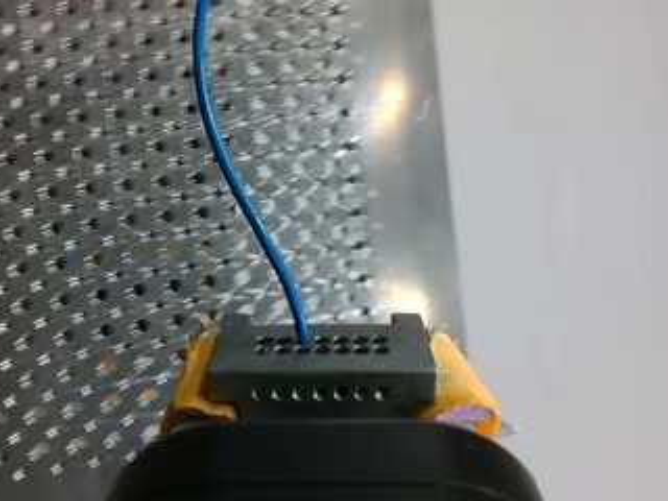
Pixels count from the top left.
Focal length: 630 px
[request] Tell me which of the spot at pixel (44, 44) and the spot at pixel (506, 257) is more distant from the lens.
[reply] the spot at pixel (506, 257)
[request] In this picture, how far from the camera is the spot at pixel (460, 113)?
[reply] 15.7 inches
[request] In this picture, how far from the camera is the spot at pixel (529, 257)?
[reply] 16.1 inches
